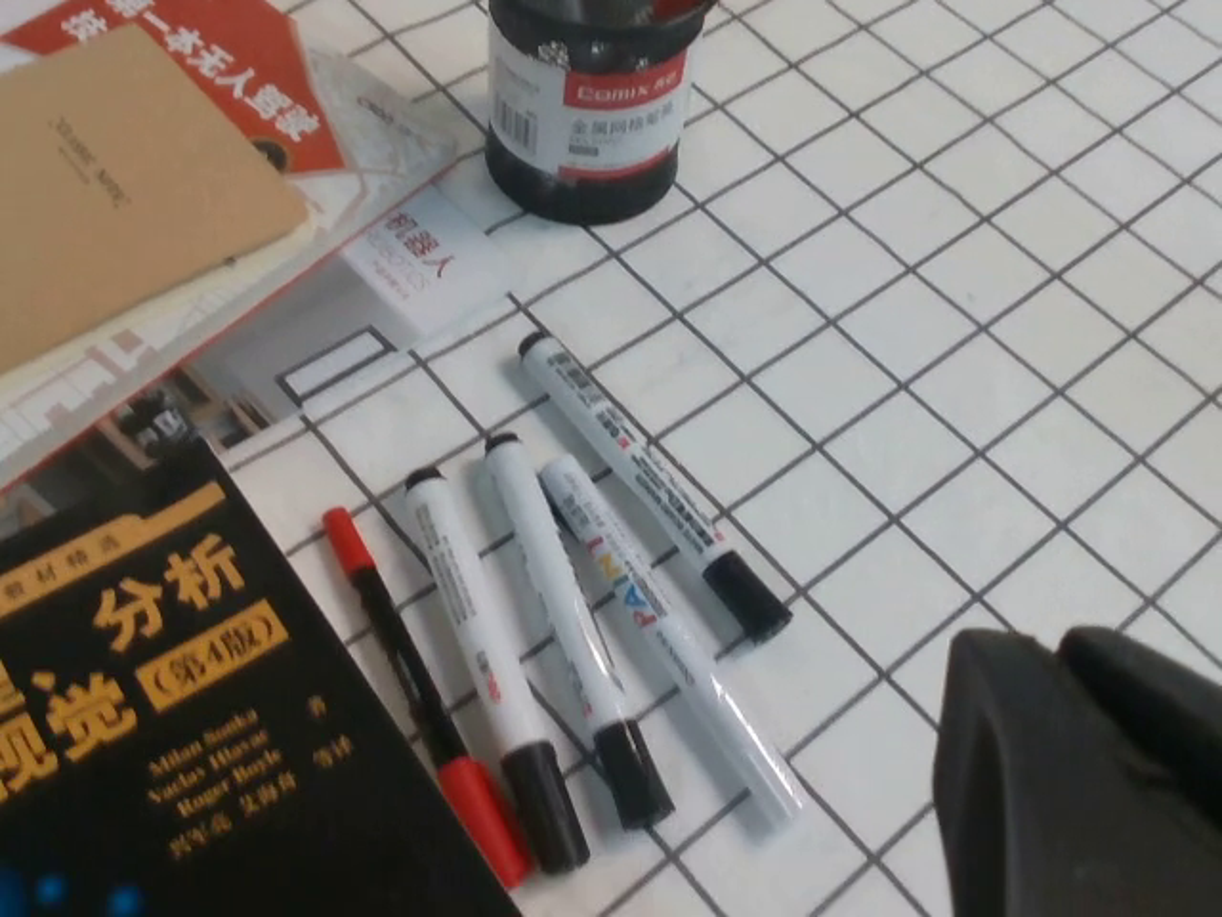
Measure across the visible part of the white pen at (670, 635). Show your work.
True span ≈ 13.8 cm
Endpoints: (551, 462), (795, 816)
Span in the image = √((795 − 551)² + (816 − 462)²) = 430 px
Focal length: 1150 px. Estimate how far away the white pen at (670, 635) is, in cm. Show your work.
Distance = focal length × true span ÷ span in the image = 1150 × 13.8 ÷ 430 = 36.9 cm
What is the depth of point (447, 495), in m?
0.38
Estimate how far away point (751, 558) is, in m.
0.40
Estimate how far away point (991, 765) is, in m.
0.10
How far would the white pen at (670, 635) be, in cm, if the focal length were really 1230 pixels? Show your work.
Distance = focal length × true span ÷ span in the image = 1230 × 13.8 ÷ 430 = 39.5 cm
